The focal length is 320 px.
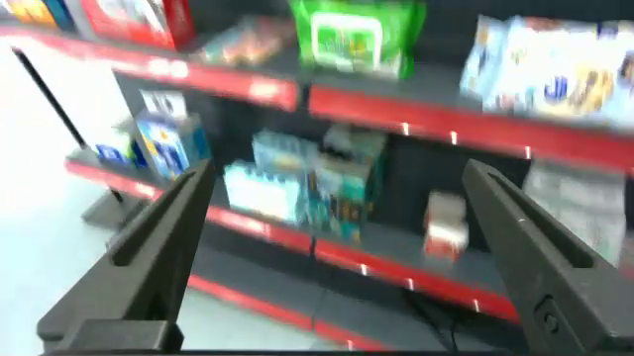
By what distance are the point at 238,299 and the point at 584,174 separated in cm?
96.0

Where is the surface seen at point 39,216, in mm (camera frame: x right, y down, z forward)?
(-1170, 133, 1348)

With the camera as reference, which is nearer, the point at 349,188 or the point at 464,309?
the point at 349,188

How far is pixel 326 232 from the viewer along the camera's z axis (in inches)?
30.66

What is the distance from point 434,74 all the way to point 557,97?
0.600 ft

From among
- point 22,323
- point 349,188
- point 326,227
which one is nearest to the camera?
point 349,188

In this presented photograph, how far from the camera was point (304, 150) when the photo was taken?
841mm

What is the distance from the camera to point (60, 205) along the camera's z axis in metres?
1.389

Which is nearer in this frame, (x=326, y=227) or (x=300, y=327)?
(x=326, y=227)

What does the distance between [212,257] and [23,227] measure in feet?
2.845

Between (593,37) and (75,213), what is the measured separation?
168.9cm

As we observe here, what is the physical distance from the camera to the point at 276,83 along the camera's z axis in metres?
0.529

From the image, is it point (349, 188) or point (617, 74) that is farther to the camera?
point (349, 188)

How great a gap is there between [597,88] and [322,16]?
0.376m

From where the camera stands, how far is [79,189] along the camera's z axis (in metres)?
1.450

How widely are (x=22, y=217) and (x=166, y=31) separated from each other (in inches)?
50.69

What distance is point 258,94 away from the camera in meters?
0.545

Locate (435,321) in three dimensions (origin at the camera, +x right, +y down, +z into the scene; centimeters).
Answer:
(35.0, 41.3, 97.0)

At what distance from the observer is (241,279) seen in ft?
3.434

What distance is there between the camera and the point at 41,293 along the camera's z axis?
3.654 ft

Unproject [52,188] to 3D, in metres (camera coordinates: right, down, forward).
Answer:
(-1.209, 0.019, 1.459)

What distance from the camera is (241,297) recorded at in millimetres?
1007

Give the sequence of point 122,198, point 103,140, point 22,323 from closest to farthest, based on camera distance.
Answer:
point 103,140 → point 22,323 → point 122,198
